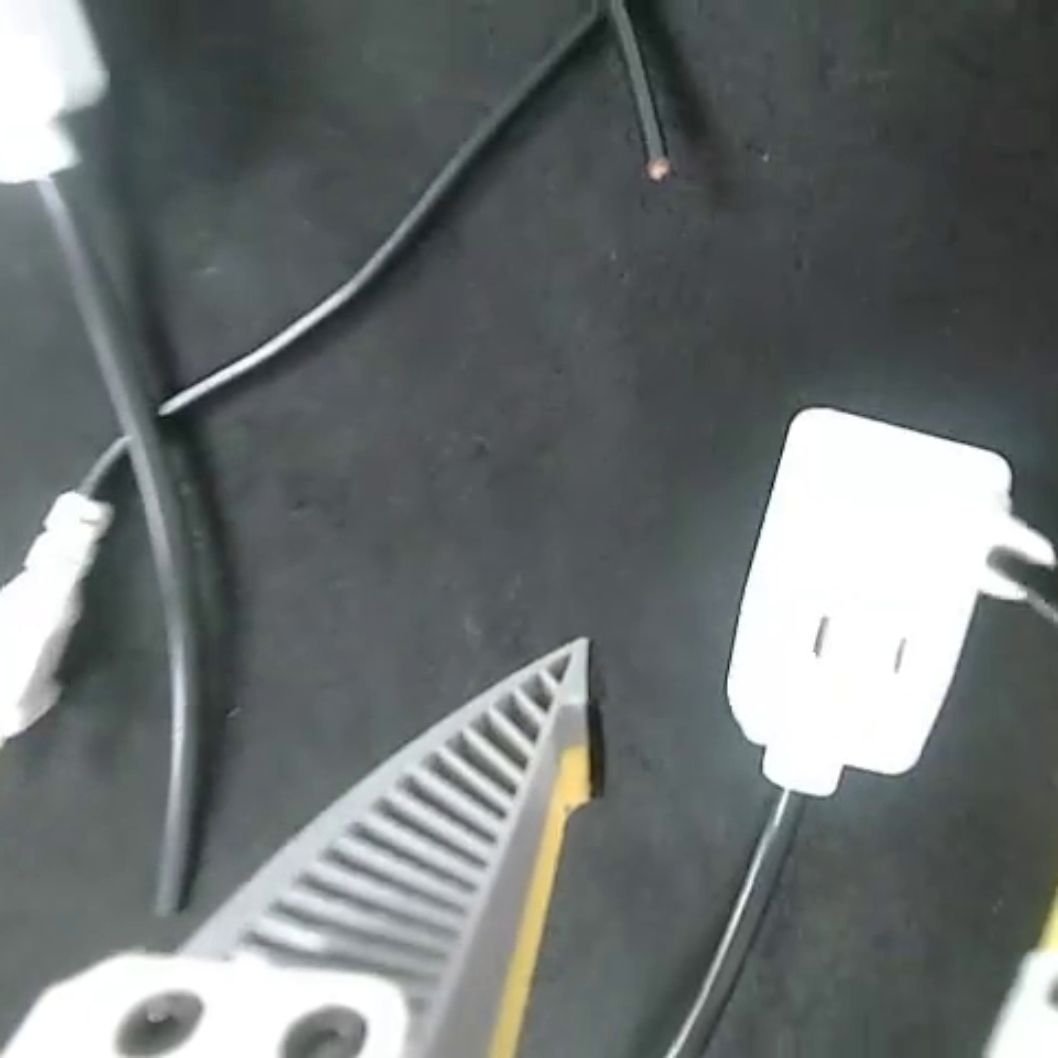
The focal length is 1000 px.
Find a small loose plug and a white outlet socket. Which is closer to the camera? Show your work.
Small loose plug: pixel (18, 640), depth ~ 16.4 cm
White outlet socket: pixel (862, 598), depth ~ 14.0 cm
Comparison: 14.0 < 16.4
Answer: white outlet socket
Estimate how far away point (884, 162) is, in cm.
15.7
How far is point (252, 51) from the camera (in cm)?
16.7
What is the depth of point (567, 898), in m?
0.172
